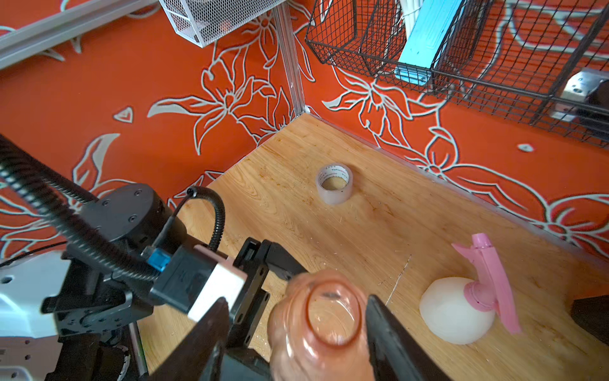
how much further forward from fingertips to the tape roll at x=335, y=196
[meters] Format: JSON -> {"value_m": 0.396}
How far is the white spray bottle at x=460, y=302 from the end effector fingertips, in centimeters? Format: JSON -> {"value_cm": 29.3}
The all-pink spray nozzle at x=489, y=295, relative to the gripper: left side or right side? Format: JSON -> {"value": "right"}
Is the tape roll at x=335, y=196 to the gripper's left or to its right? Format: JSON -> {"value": "right"}
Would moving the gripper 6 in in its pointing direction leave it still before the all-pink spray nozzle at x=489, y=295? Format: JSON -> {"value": false}
